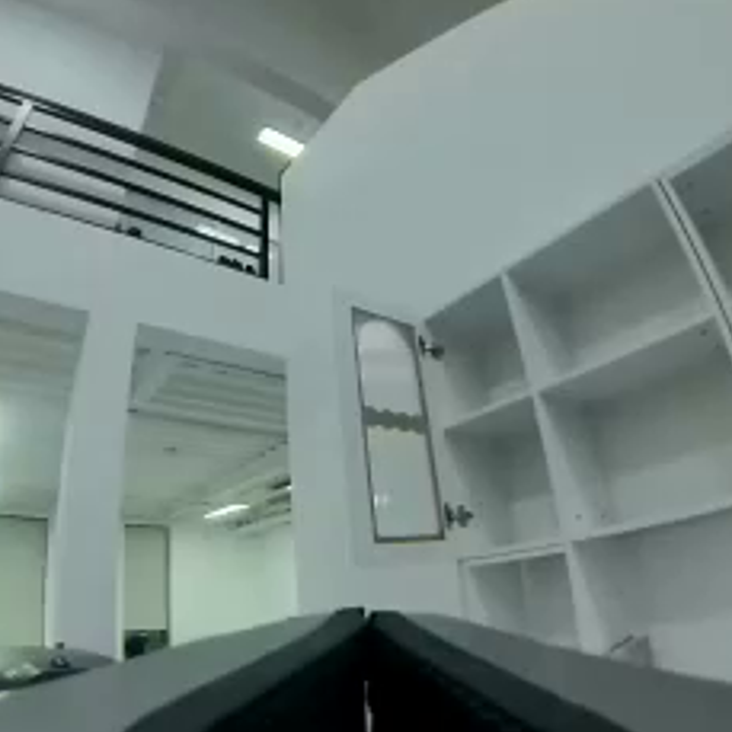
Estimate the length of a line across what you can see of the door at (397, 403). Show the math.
True size: about 54.9 cm
Endpoints: (390, 321), (409, 541)
Size in the image = sqrt((409 - 390)^2 + (541 - 321)^2) = 221 px
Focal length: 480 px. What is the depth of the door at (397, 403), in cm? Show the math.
Depth = focal length * true size / size in the image = 480 * 54.9 / 221 = 119.2 cm
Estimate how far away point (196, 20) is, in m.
3.100
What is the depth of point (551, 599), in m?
1.121
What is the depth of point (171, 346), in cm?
225.1
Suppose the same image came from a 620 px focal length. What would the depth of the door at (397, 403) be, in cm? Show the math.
Depth = focal length * true size / size in the image = 620 * 54.9 / 221 = 154.0 cm
